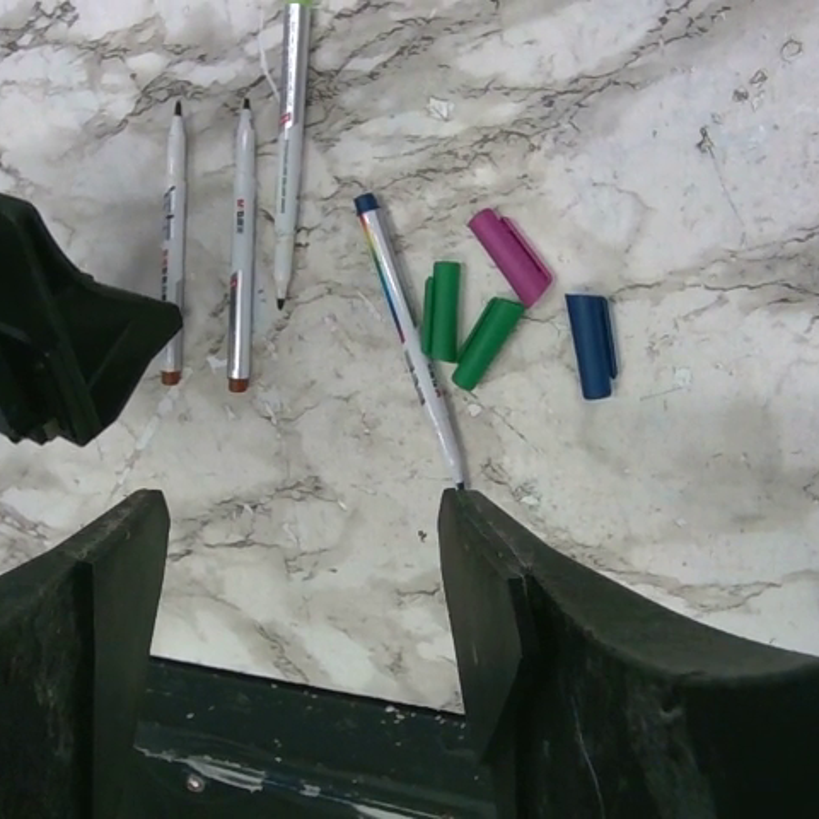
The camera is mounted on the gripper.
Q: If air were blown at the blue pen cap at 591,325 from the photo's middle outward, which way would the blue pen cap at 591,325 be pushed, left or right?
1) left
2) right
A: 2) right
Q: Of left or right, which half of the picture contains the blue pen cap at 591,325?
1) left
2) right
A: 2) right
